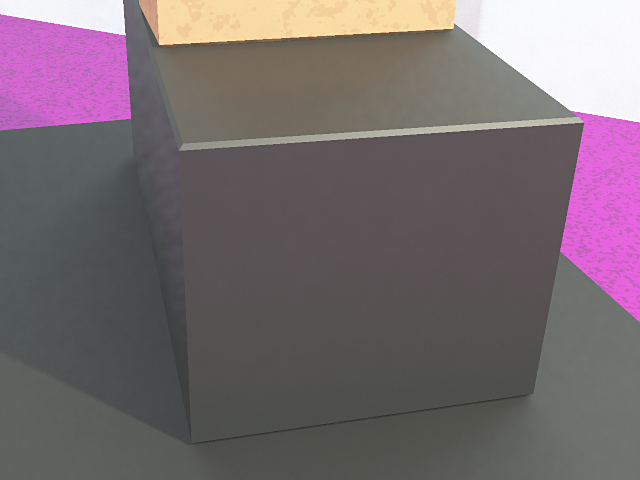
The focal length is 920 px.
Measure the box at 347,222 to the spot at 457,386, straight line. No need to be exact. About 0.05 m
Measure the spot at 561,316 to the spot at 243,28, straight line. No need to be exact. About 0.10 m
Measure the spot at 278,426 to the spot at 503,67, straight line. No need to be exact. About 0.08 m
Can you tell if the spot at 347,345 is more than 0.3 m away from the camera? No
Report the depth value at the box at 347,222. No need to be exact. About 0.16 m
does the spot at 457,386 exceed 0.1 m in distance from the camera Yes
